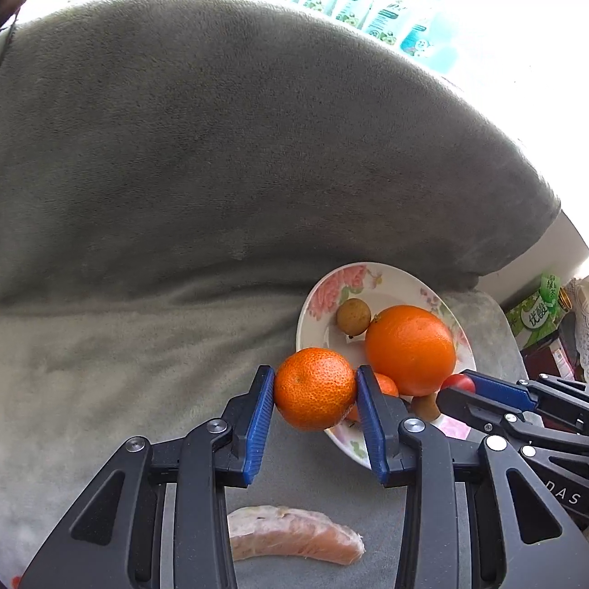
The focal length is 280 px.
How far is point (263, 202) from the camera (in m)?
0.162
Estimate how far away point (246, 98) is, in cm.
10.2
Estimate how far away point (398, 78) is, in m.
0.107
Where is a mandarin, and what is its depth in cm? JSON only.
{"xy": [315, 388], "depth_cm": 10.5}
